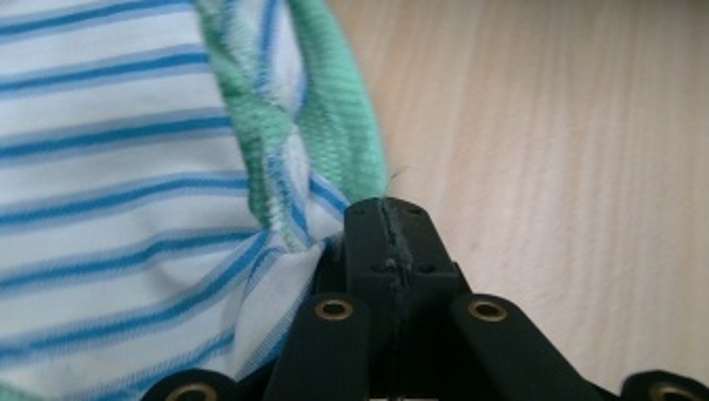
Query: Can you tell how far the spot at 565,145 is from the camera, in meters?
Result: The spot at 565,145 sits about 0.147 meters away.
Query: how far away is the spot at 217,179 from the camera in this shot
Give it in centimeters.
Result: The camera is 10.0 centimeters from the spot at 217,179.
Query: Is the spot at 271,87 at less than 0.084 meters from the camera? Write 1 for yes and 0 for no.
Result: 0
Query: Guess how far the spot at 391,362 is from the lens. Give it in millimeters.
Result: Roughly 77 millimeters.
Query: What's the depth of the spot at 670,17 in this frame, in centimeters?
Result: It's roughly 17.5 centimeters from the lens.
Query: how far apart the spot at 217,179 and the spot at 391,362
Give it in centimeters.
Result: I get 5.4 centimeters.
